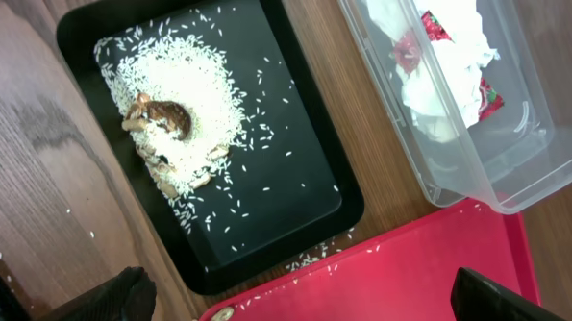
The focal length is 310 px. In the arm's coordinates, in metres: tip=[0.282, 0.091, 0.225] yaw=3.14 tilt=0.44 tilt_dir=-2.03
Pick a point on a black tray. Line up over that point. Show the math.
Black tray: at (299, 215)
Spot straight below the gripper: (256, 190)
Offset right in the image ~ 0.046 m
Offset up in the image ~ -0.029 m
Image right, in the arm's axes = (cos(yaw), sin(yaw)) = (cos(3.14), sin(3.14)) = (-1.000, 0.002)
Image up, in the arm's axes = (-sin(yaw), cos(yaw)) = (-0.002, -1.000)
Move = offset right * image right + offset up * image up = 0.046 * (-1.000, 0.002) + (-0.029) * (-0.002, -1.000) = (-0.046, 0.029) m
New position = tip + move = (0.282, 0.091) + (-0.046, 0.029) = (0.236, 0.120) m
Length of the move = sqrt((-0.046)**2 + 0.029**2) = 0.054 m
Already lined up (within 0.02 m)? 0.054 >= 0.02, so no
